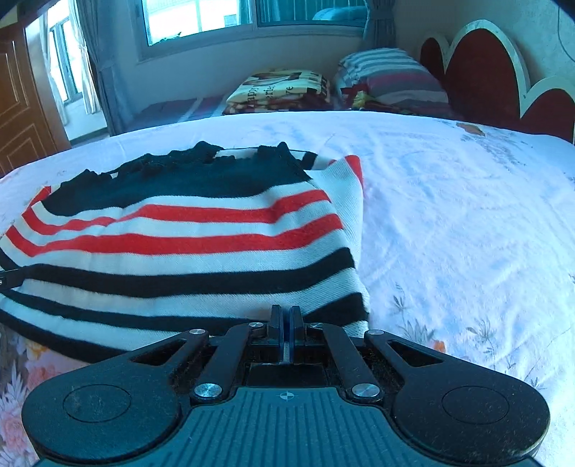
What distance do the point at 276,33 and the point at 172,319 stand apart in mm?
1860

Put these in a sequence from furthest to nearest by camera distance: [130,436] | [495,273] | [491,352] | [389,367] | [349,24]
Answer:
[349,24]
[495,273]
[491,352]
[389,367]
[130,436]

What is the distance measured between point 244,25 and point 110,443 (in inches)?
78.19

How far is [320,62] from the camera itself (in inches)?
57.61

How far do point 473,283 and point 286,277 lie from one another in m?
0.151

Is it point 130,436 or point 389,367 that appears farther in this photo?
point 389,367

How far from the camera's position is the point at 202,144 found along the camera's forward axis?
337 mm

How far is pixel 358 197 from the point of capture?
23.9 centimetres

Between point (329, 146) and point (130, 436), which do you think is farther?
point (329, 146)

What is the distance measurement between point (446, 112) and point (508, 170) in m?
0.969

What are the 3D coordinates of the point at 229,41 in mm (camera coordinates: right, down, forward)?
(-386, -1353, 1360)

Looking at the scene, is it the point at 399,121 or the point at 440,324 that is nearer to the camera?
the point at 440,324

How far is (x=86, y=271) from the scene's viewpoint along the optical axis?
0.584 feet

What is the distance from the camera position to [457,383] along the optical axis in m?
0.052

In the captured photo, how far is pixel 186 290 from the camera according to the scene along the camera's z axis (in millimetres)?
174

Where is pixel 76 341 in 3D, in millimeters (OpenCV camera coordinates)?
(-158, 71, 145)

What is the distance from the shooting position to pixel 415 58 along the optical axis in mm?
1370

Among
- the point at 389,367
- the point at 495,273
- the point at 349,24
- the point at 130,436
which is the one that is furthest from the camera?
the point at 349,24

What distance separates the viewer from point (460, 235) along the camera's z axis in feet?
0.703

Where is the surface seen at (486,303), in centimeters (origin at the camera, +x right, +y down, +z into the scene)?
(15.4, 4.3, 16.3)

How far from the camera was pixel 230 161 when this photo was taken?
298 millimetres

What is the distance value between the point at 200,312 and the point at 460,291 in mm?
189

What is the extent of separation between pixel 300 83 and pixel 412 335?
1.247 m
